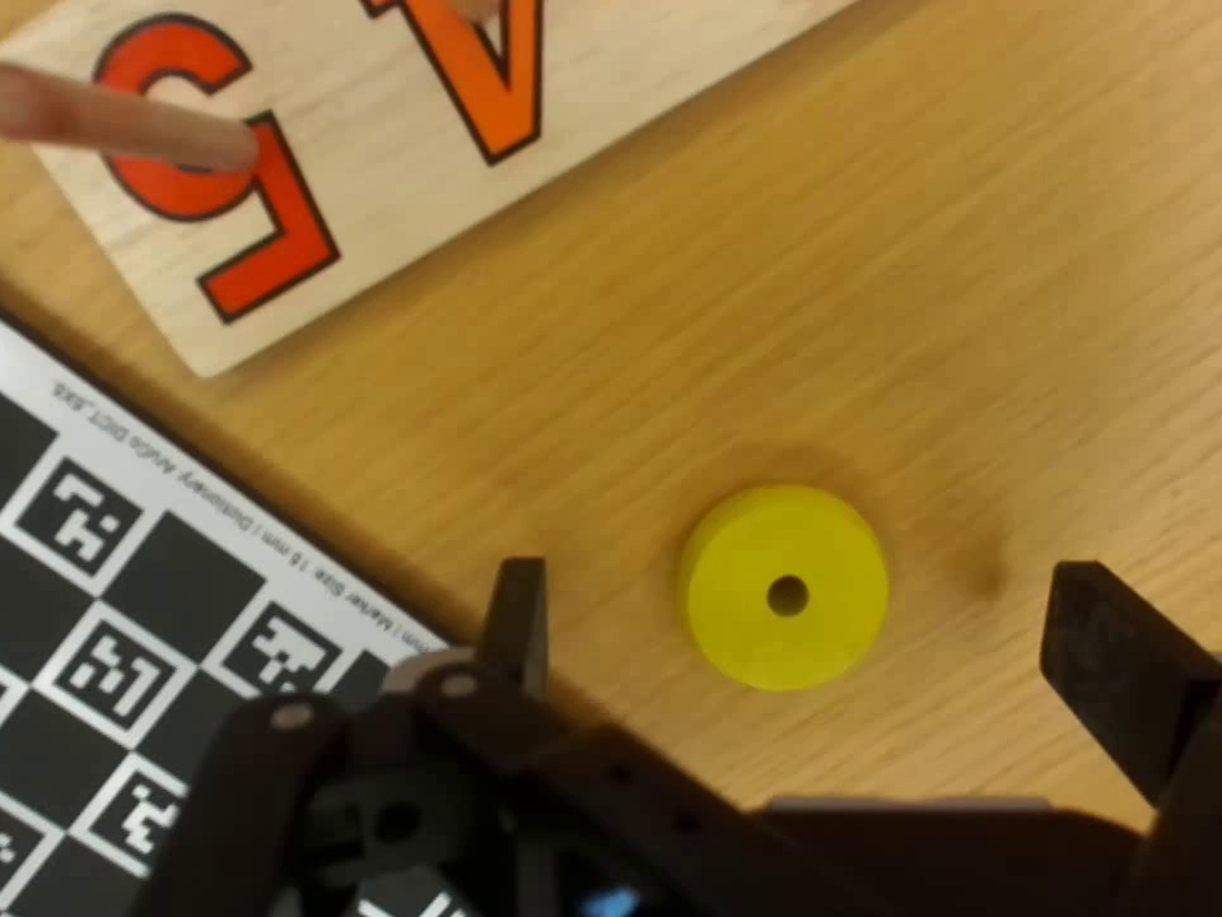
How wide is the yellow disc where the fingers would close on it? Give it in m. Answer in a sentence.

I'd say 0.04m.

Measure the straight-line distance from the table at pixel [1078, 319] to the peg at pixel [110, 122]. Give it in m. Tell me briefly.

Somewhere around 0.14m.

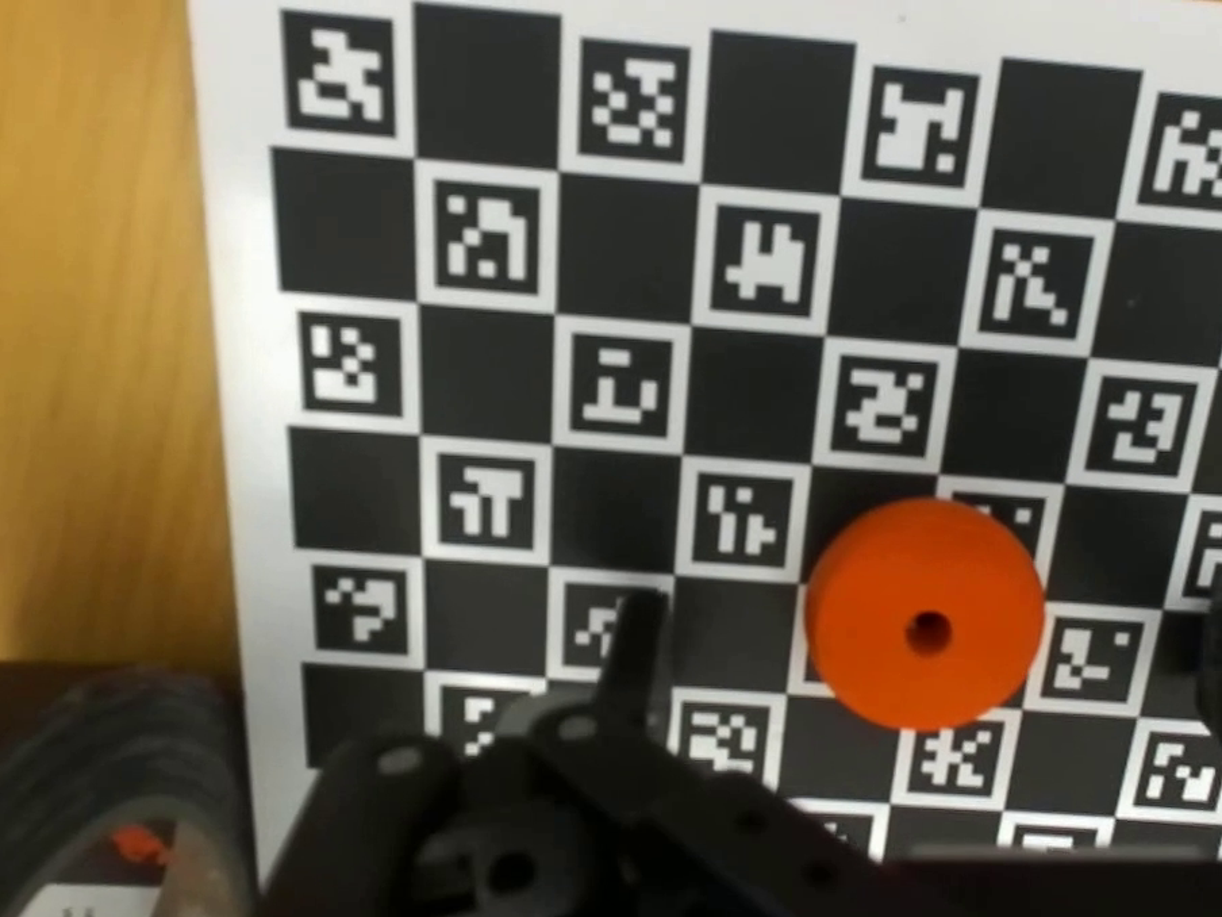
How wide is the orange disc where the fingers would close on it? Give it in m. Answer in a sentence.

I'd say 0.04m.

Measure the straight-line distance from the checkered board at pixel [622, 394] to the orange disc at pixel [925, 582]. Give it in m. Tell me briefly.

Somewhere around 0.05m.

